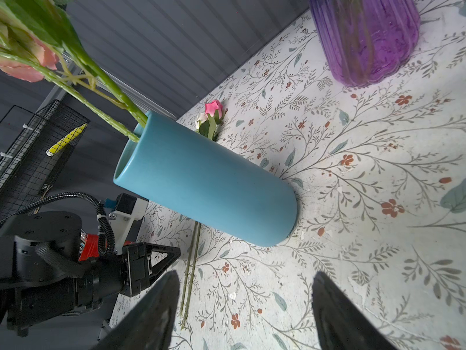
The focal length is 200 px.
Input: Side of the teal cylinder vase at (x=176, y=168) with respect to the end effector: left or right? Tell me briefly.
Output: Left for the teal cylinder vase.
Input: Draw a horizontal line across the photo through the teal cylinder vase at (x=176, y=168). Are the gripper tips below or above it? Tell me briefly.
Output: The gripper tips appear below the teal cylinder vase at (x=176, y=168) in the photo.
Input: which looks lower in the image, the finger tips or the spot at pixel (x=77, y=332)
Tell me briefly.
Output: In the image, the spot at pixel (x=77, y=332) appears lower than the finger tips.
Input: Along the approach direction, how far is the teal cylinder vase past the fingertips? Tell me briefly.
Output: Roughly 92 millimeters.
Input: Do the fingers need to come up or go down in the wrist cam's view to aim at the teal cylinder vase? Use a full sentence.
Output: Shift up, then it points at the teal cylinder vase.
